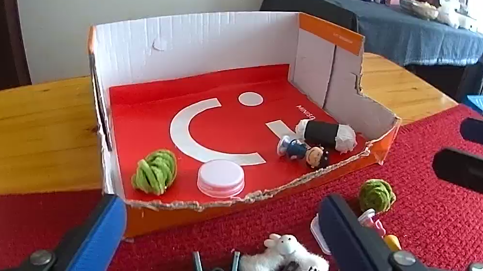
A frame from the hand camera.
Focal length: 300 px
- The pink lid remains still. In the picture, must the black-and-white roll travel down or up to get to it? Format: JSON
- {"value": "down"}
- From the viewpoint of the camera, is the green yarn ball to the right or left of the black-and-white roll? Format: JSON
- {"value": "left"}
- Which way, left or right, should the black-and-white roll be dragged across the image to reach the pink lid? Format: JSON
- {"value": "left"}
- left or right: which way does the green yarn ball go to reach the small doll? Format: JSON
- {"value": "right"}
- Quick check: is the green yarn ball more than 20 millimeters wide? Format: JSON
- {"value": true}
